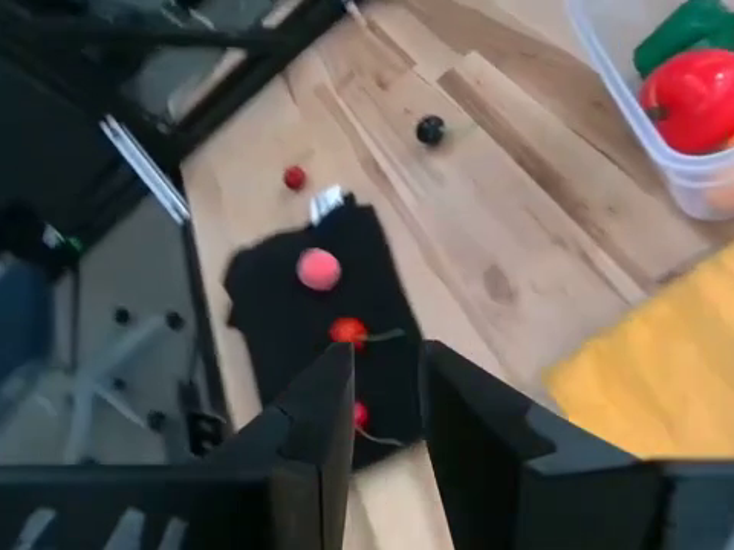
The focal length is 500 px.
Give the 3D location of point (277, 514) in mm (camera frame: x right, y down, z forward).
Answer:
(-7, 19, 38)

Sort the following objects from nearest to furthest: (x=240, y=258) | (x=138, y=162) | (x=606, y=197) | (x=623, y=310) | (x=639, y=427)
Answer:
(x=639, y=427) < (x=623, y=310) < (x=606, y=197) < (x=240, y=258) < (x=138, y=162)

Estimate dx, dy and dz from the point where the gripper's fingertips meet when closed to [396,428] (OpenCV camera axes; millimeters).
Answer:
(13, 81, 214)

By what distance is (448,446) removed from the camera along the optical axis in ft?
0.277

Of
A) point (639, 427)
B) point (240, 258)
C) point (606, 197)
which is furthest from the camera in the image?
point (240, 258)

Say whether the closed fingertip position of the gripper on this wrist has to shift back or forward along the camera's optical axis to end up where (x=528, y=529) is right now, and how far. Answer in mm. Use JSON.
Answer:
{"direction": "back", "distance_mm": 52}

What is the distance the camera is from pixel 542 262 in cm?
33.8

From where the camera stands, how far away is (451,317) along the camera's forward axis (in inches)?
14.01

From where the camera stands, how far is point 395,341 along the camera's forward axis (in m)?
0.363

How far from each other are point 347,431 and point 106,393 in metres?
1.993

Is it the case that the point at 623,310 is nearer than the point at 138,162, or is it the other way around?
the point at 623,310

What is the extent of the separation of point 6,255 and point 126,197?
180mm

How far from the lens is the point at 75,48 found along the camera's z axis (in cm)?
54.2

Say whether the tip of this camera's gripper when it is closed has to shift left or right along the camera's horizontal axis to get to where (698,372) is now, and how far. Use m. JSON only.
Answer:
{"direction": "right", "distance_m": 0.158}

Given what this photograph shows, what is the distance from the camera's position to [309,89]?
584 mm

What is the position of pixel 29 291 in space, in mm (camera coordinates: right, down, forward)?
(-1057, 50, 1496)

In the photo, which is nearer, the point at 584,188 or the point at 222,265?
the point at 584,188

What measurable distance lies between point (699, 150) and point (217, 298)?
0.414 metres

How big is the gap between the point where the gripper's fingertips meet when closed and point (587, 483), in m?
0.065

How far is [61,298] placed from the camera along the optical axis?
8.380 ft

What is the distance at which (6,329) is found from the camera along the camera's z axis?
1.454 metres

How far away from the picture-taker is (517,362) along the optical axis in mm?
318

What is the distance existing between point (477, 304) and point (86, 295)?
8.336 feet

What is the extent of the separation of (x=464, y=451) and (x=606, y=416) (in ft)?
0.735

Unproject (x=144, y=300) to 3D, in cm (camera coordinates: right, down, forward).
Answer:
(-96.4, 10.8, 209.8)

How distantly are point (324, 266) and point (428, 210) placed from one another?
0.319 ft

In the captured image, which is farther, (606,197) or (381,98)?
(381,98)
